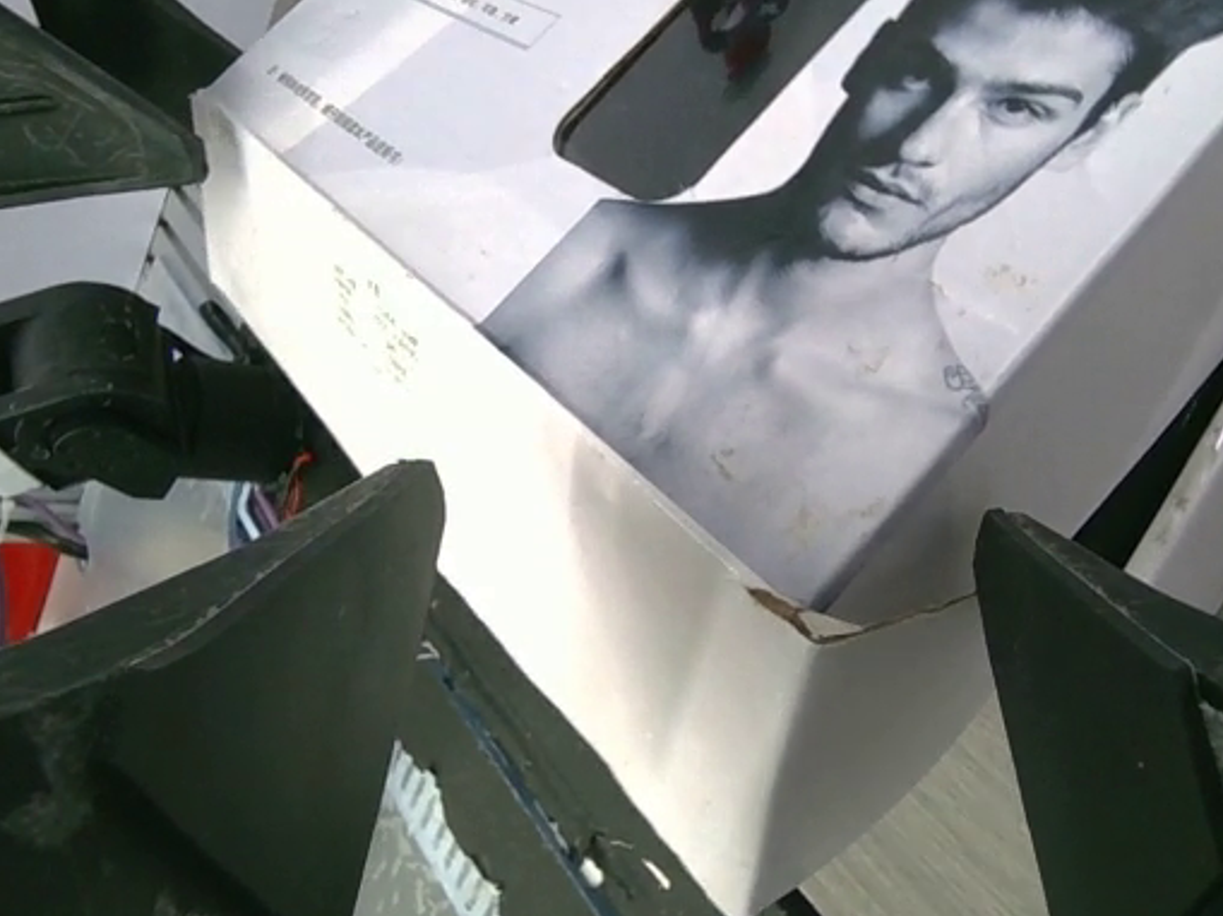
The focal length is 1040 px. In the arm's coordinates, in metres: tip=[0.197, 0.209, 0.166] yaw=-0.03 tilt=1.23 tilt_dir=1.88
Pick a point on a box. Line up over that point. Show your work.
Box: pixel (779, 152)
Where the gripper would land: (690, 525)
Offset right in the picture: about -0.001 m
Offset up in the picture: about 0.066 m
Picture right, in the arm's axes = (cos(yaw), sin(yaw)) = (cos(-0.03), sin(-0.03)) = (1.000, -0.030)
Picture up, in the arm's axes = (-sin(yaw), cos(yaw)) = (0.030, 1.000)
Move = offset right * picture right + offset up * picture up = -0.001 * (1.000, -0.030) + 0.066 * (0.030, 1.000) = (0.001, 0.066) m
New position = tip + move = (0.197, 0.209) + (0.001, 0.066) = (0.198, 0.275) m
Distance to move = sqrt(0.001^2 + 0.066^2) = 0.066 m
Lined up before moving (within 0.02 m)? 0.066 >= 0.02, so no
